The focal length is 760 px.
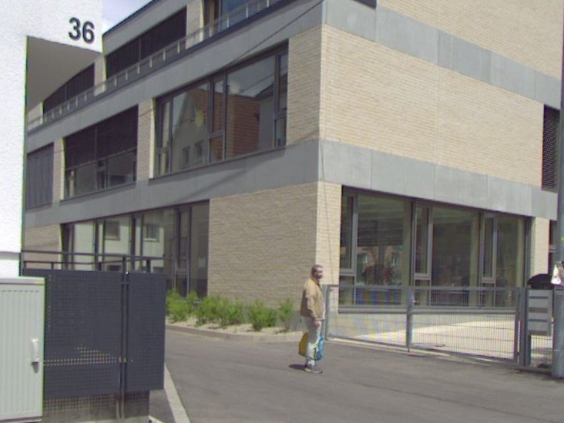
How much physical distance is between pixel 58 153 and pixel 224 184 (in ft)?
45.4

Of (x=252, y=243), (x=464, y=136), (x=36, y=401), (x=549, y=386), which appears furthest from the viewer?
(x=464, y=136)

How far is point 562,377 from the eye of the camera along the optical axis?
11901mm

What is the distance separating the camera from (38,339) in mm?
5293

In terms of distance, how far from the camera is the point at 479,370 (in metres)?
12.4

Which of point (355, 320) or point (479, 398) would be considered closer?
point (479, 398)

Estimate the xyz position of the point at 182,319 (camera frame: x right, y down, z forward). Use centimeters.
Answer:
(-269, 277, 2020)

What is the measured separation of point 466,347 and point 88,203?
18075 millimetres

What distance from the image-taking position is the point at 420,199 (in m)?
21.1

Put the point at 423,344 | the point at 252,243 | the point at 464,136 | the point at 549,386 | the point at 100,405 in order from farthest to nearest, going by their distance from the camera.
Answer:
the point at 464,136 → the point at 252,243 → the point at 423,344 → the point at 549,386 → the point at 100,405

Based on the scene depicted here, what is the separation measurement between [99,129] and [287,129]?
12.7 m

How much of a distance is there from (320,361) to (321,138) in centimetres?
643

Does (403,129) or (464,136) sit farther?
(464,136)

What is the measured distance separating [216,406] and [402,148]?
12807mm

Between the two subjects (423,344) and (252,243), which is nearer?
(423,344)

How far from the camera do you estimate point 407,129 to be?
20419 millimetres

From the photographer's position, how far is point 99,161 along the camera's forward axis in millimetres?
29579

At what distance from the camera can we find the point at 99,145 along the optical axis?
29.3 m

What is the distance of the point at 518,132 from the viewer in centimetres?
2427

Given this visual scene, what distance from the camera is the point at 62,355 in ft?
19.8

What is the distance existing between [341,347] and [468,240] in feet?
40.8

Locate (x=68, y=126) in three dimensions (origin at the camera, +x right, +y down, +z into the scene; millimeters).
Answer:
(-8881, -3384, 31681)

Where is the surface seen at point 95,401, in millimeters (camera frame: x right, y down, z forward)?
(-1596, 1556, 6322)
